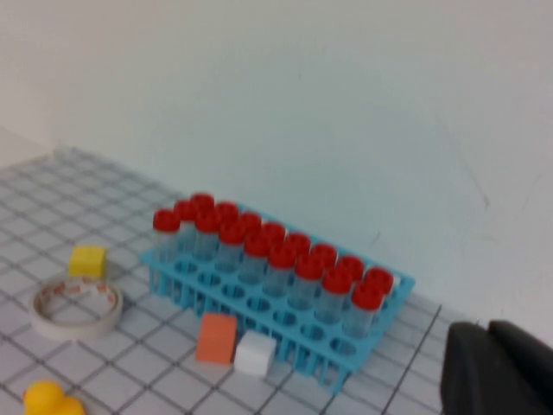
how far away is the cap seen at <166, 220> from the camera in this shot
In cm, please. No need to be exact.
~55 centimeters.
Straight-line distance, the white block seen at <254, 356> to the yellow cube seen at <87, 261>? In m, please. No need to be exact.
~0.21 meters.
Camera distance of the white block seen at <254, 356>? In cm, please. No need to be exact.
~50 centimeters.
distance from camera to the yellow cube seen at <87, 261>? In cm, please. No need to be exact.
~56 centimeters.
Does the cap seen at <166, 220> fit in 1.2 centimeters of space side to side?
Nope.
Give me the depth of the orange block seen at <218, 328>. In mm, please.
~507 millimeters.
